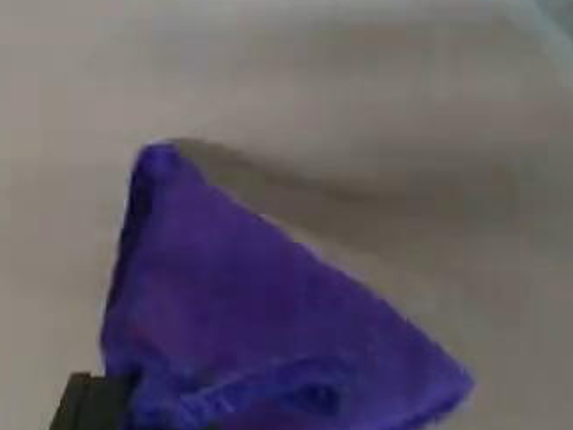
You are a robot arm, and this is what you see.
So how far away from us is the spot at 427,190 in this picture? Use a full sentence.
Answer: Along the camera's viewing axis, the spot at 427,190 is 0.391 meters out.
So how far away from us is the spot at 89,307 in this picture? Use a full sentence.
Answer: Along the camera's viewing axis, the spot at 89,307 is 0.452 meters out.
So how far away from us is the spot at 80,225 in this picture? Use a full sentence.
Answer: Along the camera's viewing axis, the spot at 80,225 is 0.430 meters out.
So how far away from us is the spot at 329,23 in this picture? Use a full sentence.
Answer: Along the camera's viewing axis, the spot at 329,23 is 0.364 meters out.
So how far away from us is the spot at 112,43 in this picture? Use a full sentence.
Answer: Along the camera's viewing axis, the spot at 112,43 is 0.382 meters out.
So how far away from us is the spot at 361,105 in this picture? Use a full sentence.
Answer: Along the camera's viewing axis, the spot at 361,105 is 0.378 meters out.
